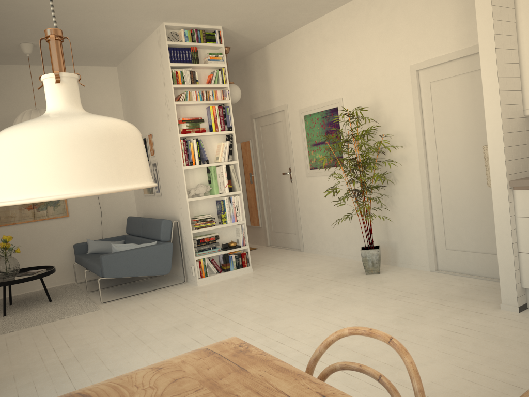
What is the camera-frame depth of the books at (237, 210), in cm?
547.9
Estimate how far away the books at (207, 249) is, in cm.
529.0
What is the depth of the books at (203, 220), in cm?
527.7
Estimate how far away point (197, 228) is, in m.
5.247
